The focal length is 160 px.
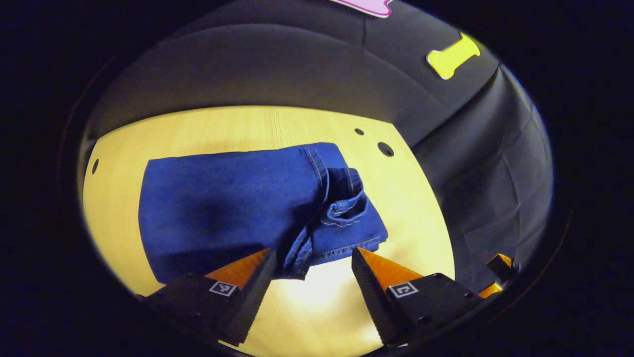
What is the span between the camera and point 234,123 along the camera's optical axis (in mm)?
271

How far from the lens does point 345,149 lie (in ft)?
1.120

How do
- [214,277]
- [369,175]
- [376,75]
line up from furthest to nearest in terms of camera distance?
[369,175] → [376,75] → [214,277]

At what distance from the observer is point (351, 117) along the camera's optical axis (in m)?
0.392

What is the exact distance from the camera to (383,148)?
1.304 feet

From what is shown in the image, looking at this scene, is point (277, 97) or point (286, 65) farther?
point (277, 97)

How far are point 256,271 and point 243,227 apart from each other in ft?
0.329

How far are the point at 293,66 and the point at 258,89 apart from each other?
8.5cm

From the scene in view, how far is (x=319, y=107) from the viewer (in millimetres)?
344

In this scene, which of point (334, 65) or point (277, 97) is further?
point (277, 97)

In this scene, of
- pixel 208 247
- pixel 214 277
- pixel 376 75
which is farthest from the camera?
pixel 376 75

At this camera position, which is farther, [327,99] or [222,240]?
[327,99]

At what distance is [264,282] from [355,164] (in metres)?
0.299

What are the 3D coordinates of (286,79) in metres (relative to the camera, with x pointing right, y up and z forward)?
(-0.054, 0.206, 0.225)

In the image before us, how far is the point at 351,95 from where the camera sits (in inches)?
11.90

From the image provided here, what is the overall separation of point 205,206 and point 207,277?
0.432 feet

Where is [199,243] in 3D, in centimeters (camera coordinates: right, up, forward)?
(-14.5, -8.7, 14.3)

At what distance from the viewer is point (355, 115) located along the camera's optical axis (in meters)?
0.400

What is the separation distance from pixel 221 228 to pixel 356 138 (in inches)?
13.81

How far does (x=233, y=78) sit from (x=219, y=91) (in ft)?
0.155

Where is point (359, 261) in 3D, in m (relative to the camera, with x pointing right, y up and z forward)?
(0.037, -0.078, 0.117)

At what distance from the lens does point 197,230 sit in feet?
0.491

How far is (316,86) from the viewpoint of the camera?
0.843 feet
